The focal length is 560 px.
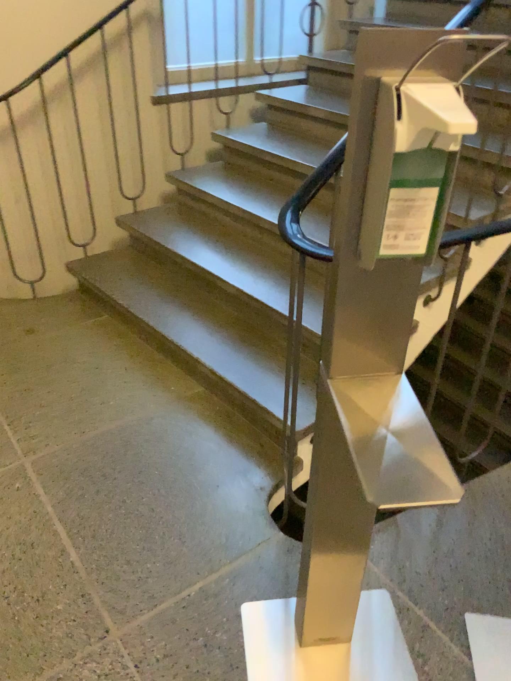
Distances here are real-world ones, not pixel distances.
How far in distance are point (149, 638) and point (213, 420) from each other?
82 centimetres

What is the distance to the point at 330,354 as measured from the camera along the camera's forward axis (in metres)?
0.97

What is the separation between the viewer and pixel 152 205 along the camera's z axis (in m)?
3.34

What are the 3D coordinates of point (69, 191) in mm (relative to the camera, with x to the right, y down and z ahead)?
(-994, -761, 3031)

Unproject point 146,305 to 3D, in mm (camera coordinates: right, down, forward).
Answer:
(-498, -126, 2602)

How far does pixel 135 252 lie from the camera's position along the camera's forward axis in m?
2.87

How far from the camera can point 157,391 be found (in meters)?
2.21

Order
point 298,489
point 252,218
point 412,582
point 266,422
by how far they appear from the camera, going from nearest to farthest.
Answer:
point 412,582 < point 298,489 < point 266,422 < point 252,218

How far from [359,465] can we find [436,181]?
40 cm

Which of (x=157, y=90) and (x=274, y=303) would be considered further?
(x=157, y=90)

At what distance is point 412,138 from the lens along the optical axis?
64cm

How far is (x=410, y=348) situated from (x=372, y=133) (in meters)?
1.50

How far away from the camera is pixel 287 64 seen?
10.5 feet

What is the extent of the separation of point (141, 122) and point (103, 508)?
2.18 metres

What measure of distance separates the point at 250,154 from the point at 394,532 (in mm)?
2053

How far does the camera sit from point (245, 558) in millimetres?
1596

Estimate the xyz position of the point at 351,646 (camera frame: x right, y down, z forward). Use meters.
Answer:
(0.24, 0.77, 1.39)

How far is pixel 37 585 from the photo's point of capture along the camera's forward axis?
151 centimetres

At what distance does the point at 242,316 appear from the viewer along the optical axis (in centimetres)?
241

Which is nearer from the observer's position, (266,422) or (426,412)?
(426,412)

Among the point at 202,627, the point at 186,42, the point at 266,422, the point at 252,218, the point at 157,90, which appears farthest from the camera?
the point at 186,42

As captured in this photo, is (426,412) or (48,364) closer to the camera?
(426,412)

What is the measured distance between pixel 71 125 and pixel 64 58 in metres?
0.31
